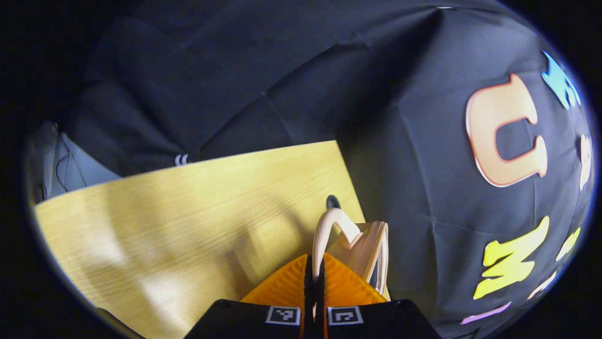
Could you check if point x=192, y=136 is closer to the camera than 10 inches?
no

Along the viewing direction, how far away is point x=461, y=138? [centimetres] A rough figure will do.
approx. 30 centimetres

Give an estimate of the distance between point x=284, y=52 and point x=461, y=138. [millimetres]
approx. 449 millimetres

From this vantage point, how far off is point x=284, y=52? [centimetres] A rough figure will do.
approx. 34 centimetres

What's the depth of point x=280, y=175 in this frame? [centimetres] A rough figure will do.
approx. 25 centimetres

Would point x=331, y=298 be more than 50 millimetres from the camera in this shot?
yes

